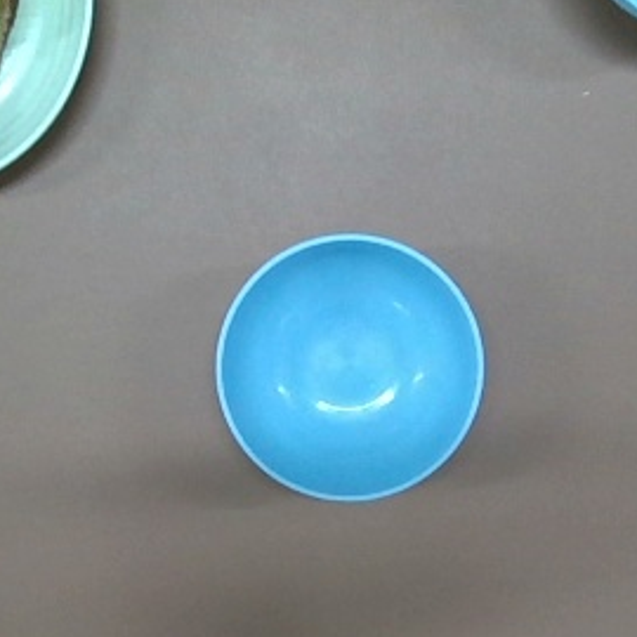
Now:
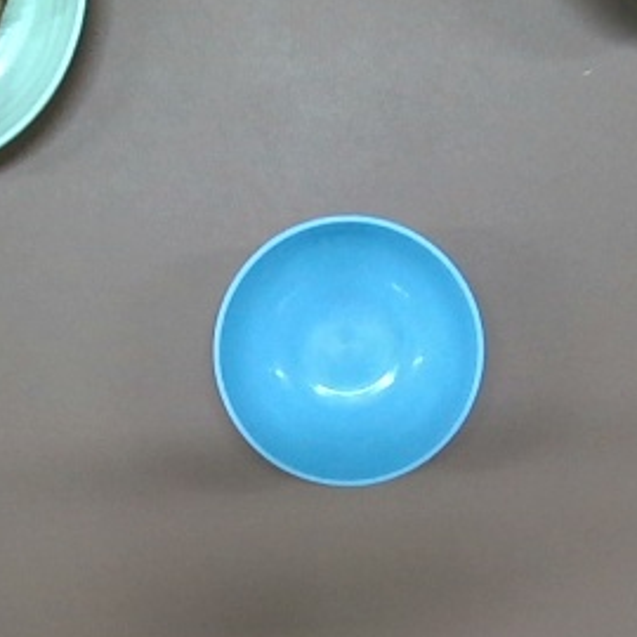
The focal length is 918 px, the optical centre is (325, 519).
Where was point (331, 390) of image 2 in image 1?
[332, 406]
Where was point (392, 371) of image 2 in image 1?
[393, 388]
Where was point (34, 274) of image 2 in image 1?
[38, 291]
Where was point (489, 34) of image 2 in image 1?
[489, 55]
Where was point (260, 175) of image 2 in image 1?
[262, 194]
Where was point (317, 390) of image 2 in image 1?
[318, 406]
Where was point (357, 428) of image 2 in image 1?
[358, 443]
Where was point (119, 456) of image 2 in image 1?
[121, 471]
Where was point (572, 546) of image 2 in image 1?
[571, 561]
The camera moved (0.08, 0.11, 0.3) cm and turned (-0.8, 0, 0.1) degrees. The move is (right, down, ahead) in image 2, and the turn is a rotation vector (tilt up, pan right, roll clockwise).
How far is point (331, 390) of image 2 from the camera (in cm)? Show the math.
Same point in image 1: (332, 406)
Lens distortion: small
Without the rotation = (332, 406) rotated by (0.8, 0, -0.1) degrees = (332, 393)
Parallax in y = 393 − 390 = 3 px, too small to triangulate
Depth ≈ 49.9 cm
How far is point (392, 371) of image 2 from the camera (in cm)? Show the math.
Same point in image 1: (393, 388)
Lens distortion: small
Without the rotation = (393, 388) rotated by (0.8, 0, -0.1) degrees = (393, 375)
Parallax in y = 375 − 371 = 4 px, too small to triangulate
Depth ≈ 49.5 cm
